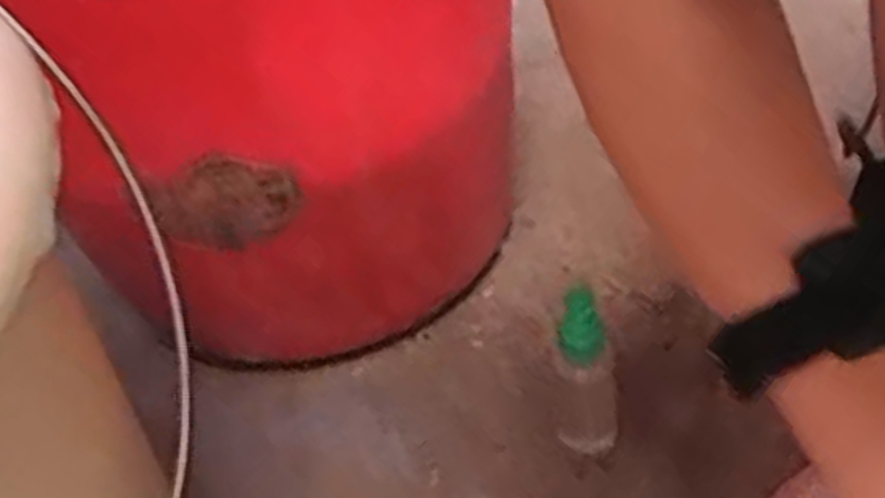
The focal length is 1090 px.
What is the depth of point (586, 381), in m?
0.54
